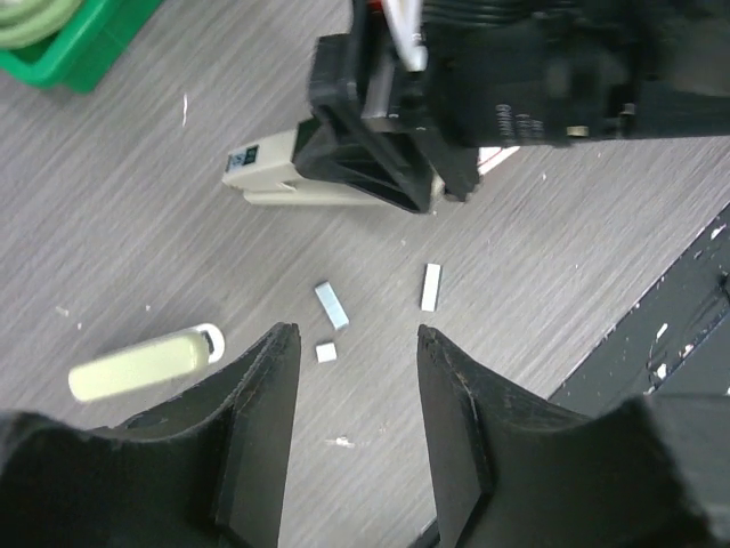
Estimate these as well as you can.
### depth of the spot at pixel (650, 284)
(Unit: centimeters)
Close to 36.9cm.

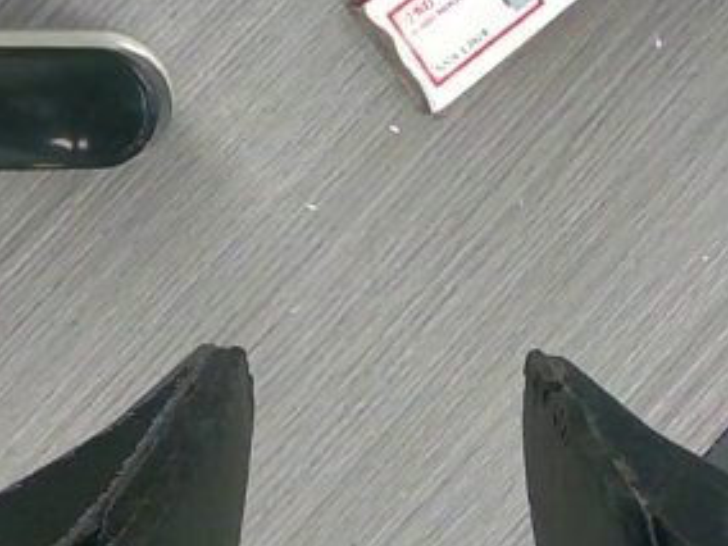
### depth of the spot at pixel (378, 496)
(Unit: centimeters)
Close to 33.4cm.

